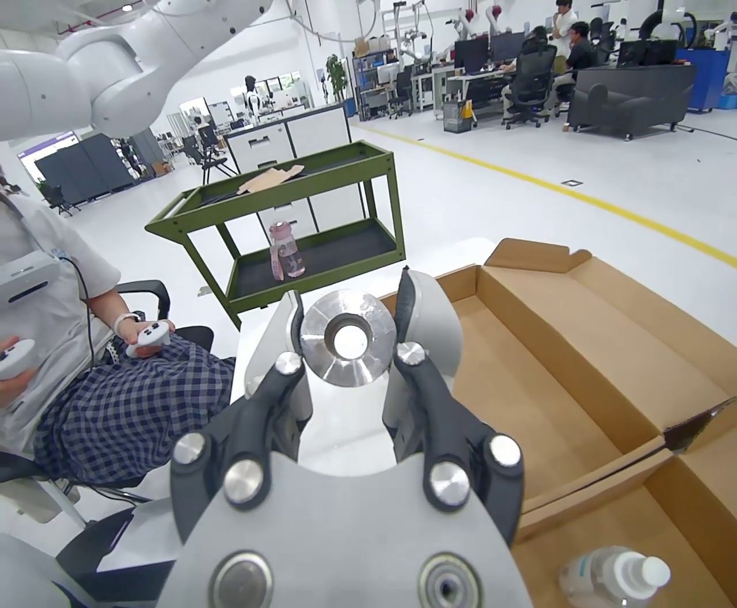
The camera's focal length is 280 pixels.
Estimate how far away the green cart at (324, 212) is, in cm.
83.4
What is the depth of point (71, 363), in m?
0.517
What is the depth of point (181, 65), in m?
0.359
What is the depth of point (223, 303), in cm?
90.7
